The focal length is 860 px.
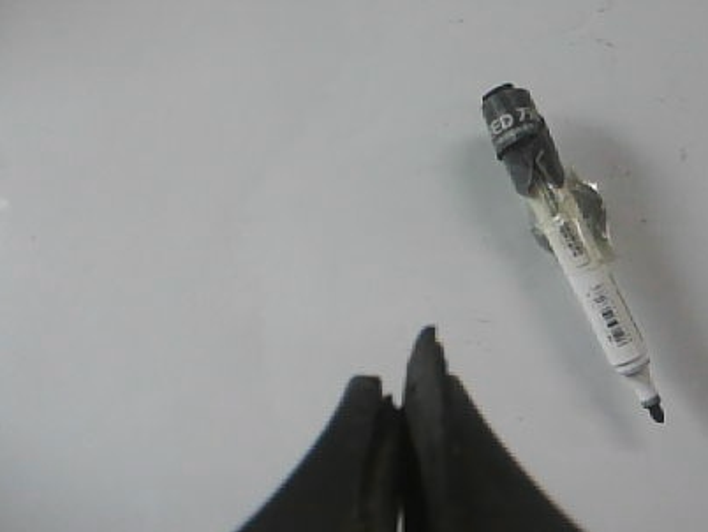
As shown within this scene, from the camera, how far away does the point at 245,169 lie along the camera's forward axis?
39.7cm

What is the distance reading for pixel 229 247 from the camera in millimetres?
392

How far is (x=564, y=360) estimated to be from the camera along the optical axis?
0.40 m

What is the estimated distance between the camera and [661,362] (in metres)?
0.40

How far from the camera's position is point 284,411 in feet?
1.27

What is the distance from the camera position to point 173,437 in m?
0.38

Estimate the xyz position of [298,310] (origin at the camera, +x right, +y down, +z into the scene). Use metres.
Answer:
(-0.025, 0.020, 0.391)

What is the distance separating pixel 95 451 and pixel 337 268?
130mm

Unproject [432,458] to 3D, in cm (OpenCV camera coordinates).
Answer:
(0.9, 2.3, 10.3)

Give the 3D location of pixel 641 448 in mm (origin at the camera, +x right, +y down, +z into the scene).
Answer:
(133, 84, 394)

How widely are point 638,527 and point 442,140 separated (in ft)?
0.65

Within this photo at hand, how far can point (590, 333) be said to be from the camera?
1.301 ft

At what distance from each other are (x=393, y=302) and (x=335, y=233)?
41 mm

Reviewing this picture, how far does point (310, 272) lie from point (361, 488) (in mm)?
300

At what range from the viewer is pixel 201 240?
39.2cm

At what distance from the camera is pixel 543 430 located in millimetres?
393

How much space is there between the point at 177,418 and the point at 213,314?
0.05 metres

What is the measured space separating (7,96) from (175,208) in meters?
0.09
